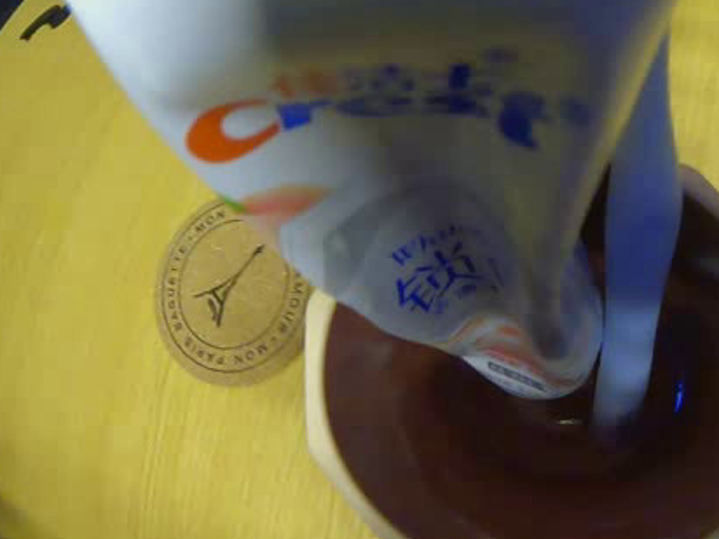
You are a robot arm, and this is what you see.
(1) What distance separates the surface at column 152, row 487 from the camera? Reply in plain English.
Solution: In this image, the depth of the surface at column 152, row 487 is roughly 251 mm.
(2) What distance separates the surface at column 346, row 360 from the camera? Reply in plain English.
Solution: In this image, the depth of the surface at column 346, row 360 is roughly 87 mm.
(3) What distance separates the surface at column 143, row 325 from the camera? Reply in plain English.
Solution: In this image, the depth of the surface at column 143, row 325 is roughly 271 mm.
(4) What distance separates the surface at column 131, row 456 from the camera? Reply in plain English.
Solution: In this image, the depth of the surface at column 131, row 456 is roughly 259 mm.
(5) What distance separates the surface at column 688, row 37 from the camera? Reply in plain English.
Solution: In this image, the depth of the surface at column 688, row 37 is roughly 203 mm.
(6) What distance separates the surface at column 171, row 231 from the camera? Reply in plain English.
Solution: In this image, the depth of the surface at column 171, row 231 is roughly 277 mm.
